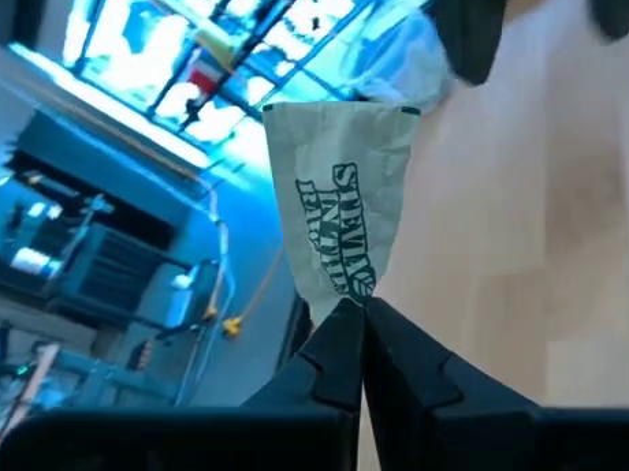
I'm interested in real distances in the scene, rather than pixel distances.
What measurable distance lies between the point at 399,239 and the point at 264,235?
248.6 cm

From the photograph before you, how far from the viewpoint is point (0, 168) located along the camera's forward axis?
3690 mm

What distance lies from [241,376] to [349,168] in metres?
2.32

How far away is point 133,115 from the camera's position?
4.03 metres

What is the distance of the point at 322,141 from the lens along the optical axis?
10.5 cm

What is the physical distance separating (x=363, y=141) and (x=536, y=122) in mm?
289

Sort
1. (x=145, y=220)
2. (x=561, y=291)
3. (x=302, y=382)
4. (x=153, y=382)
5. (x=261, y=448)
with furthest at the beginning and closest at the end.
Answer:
(x=145, y=220) → (x=153, y=382) → (x=561, y=291) → (x=302, y=382) → (x=261, y=448)

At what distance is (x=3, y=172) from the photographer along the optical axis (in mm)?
3700

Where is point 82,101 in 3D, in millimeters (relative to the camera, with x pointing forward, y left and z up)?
(3890, 2030, 1173)

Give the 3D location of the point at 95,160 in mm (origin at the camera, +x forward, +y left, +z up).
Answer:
(3755, 1855, 636)

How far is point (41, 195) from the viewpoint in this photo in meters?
2.75

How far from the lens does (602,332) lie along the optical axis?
0.754 feet

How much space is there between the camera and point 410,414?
68mm

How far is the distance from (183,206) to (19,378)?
1.91 metres

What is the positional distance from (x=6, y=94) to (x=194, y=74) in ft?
8.09

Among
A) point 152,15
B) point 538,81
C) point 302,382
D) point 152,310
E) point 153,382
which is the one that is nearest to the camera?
point 302,382

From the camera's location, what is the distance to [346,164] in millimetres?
104

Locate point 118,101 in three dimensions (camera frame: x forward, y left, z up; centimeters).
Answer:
(399.0, 176.1, 120.3)

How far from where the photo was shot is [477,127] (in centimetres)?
39.0

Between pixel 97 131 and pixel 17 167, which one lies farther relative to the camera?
pixel 97 131

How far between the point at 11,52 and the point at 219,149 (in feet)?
6.01

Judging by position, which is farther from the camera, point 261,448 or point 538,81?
point 538,81

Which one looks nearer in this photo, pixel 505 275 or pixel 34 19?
pixel 505 275
